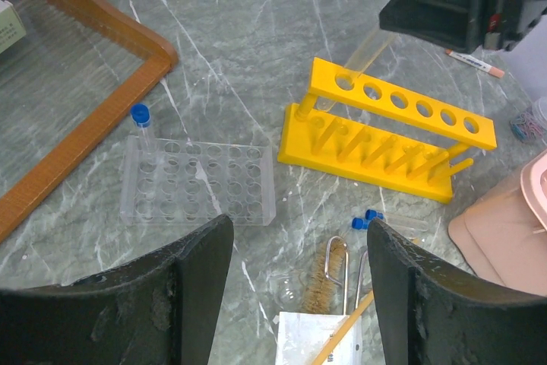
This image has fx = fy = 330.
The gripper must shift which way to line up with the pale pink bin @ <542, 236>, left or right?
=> Right
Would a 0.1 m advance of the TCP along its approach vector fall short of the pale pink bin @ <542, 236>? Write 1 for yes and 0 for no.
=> 0
